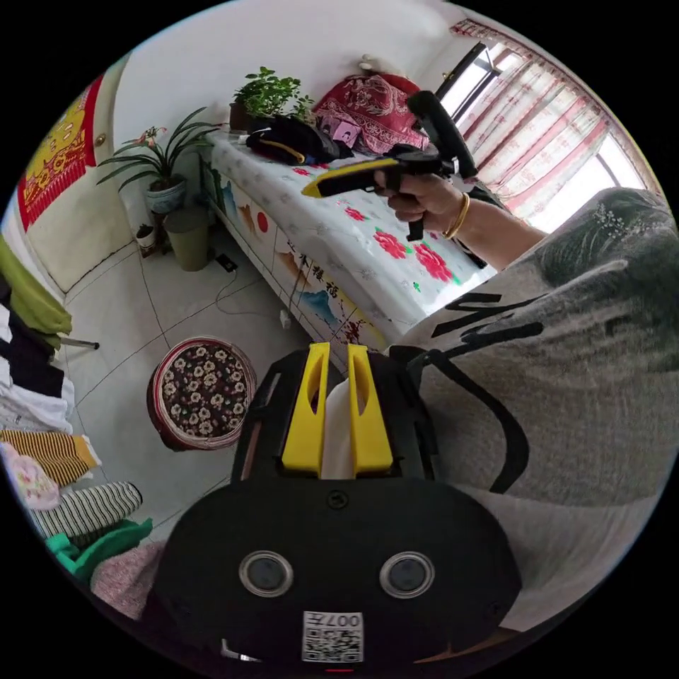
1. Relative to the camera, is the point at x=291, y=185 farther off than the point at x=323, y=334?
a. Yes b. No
b.
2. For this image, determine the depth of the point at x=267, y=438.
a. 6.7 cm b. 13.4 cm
a.
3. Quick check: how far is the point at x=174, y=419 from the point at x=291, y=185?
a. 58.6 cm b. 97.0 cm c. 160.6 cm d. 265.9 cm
b.
